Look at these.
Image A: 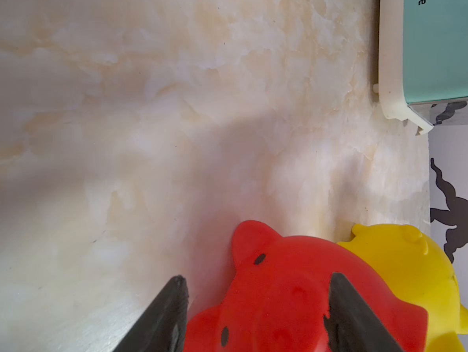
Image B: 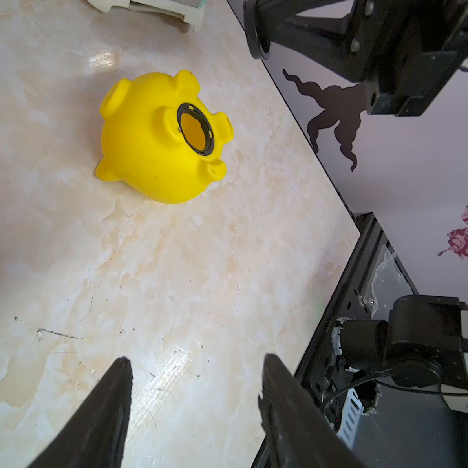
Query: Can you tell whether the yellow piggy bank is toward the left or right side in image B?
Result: Left
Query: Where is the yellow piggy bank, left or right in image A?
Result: Right
